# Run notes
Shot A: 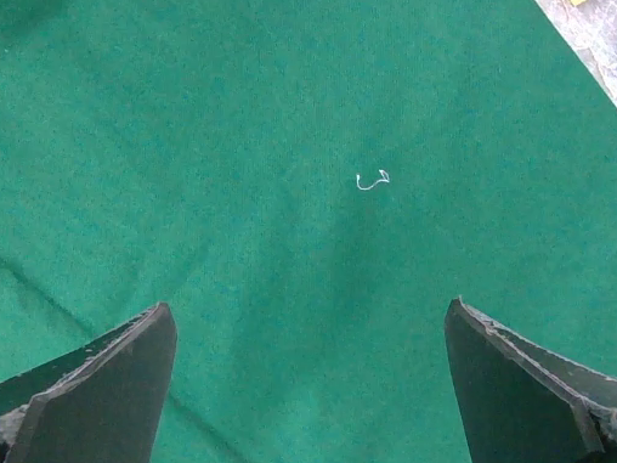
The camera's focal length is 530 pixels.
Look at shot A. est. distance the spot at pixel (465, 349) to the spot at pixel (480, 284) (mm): 182
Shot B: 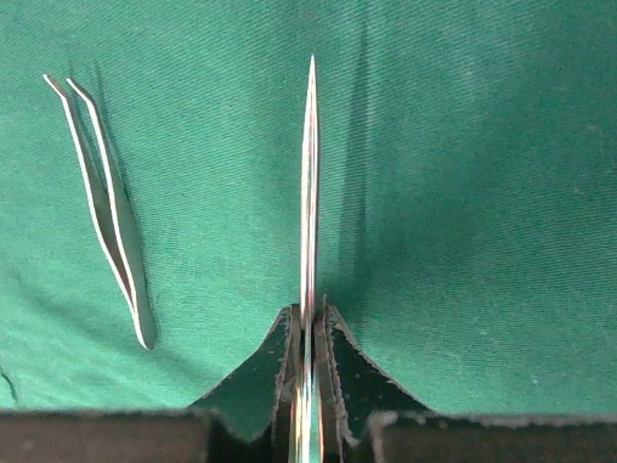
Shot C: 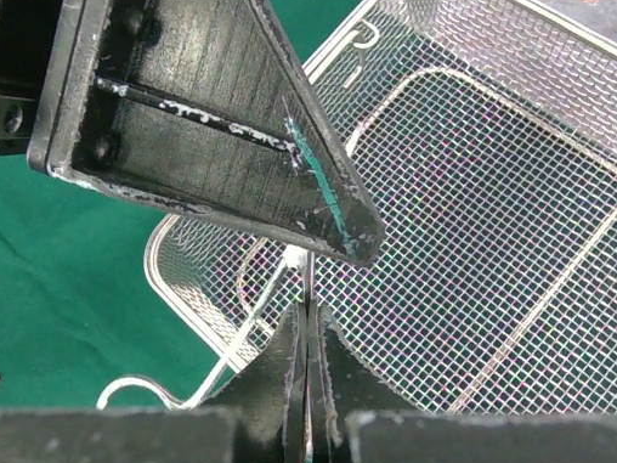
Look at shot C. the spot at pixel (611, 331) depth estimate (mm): 289
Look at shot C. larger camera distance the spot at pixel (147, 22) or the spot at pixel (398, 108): spot at pixel (398, 108)
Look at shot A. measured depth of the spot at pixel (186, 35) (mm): 261
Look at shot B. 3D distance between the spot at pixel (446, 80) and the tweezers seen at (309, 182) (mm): 40
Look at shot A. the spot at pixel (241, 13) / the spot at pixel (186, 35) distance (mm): 29
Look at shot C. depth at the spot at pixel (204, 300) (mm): 323
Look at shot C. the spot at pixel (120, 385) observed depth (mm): 330
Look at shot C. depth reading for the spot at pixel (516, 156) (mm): 329
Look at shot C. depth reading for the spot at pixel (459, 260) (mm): 315
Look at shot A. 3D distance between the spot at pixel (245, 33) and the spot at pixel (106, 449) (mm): 219
